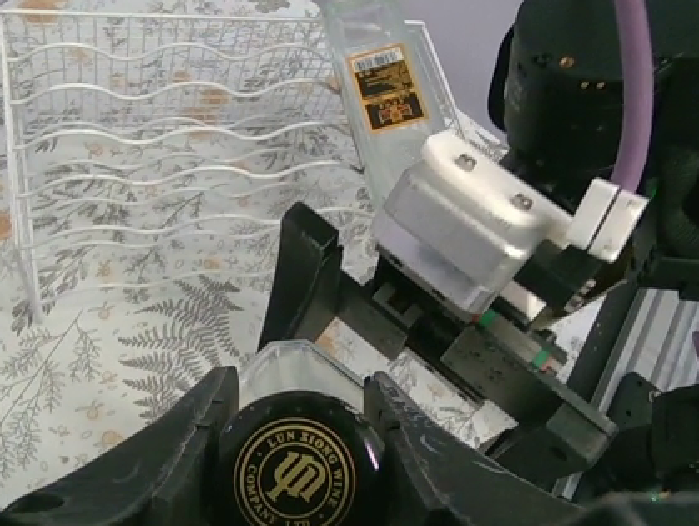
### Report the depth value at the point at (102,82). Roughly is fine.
About 66 cm.

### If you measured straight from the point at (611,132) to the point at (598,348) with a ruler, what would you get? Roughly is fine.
54 cm

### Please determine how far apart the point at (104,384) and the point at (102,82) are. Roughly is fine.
roughly 32 cm

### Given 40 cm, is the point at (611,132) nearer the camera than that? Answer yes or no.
yes

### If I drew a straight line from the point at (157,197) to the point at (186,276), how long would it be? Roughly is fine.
I get 9 cm.

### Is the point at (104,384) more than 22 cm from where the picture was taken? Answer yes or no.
yes

